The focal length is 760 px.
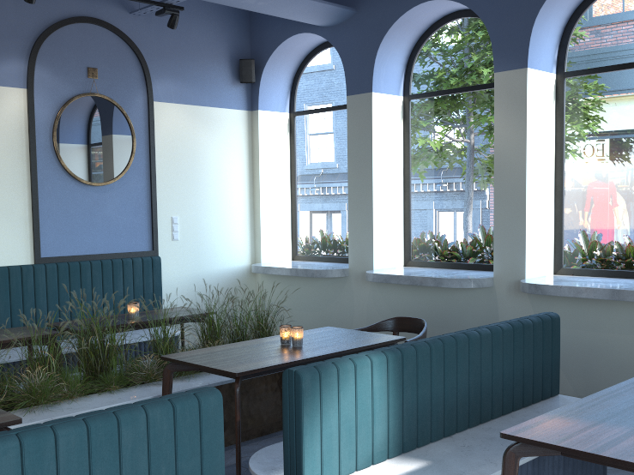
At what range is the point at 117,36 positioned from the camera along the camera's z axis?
723 centimetres

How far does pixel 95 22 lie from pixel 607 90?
14.8 ft

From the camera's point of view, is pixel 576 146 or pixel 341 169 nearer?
pixel 576 146

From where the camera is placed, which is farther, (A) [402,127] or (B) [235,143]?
(B) [235,143]

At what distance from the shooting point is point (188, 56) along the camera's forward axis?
7817 mm

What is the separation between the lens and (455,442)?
3705 millimetres

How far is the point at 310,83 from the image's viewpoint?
849 cm

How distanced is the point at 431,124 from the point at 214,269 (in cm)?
270

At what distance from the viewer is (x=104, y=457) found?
240 centimetres

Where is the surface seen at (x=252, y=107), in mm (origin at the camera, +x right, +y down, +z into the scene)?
(-712, -1432, 8436)

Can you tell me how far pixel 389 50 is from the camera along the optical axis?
7282 millimetres

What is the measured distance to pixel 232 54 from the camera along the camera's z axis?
8243 mm

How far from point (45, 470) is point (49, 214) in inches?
191

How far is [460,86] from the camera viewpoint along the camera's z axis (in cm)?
716

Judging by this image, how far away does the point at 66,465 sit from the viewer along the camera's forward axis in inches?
90.6

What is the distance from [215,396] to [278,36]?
601 centimetres

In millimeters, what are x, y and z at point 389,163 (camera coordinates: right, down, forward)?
(697, -718, 7456)

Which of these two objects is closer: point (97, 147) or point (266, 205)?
point (97, 147)

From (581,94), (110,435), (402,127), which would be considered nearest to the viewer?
(110,435)

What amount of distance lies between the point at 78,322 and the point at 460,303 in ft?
10.9

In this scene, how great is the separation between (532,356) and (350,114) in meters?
3.71

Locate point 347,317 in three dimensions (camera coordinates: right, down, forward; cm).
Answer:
(30, 80, 758)

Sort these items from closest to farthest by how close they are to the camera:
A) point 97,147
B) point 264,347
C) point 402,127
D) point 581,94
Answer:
point 264,347 → point 581,94 → point 97,147 → point 402,127
